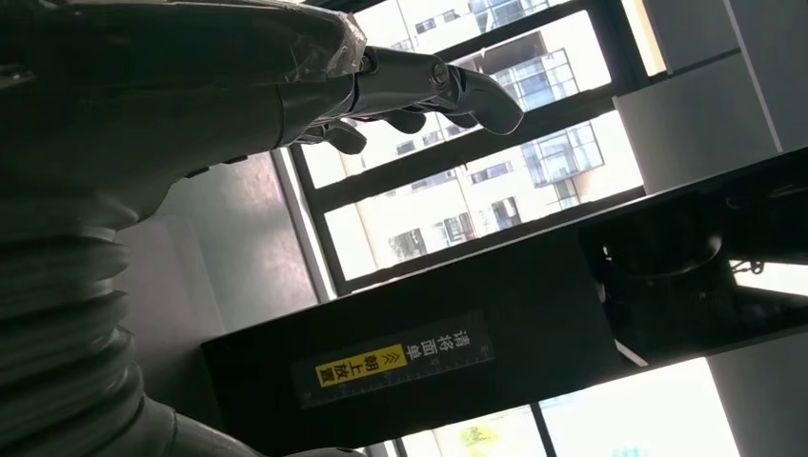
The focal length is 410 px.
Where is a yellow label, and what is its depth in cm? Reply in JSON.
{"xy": [385, 359], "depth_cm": 36.2}
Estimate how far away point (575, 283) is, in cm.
33.3
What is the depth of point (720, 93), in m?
1.502
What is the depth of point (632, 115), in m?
1.590
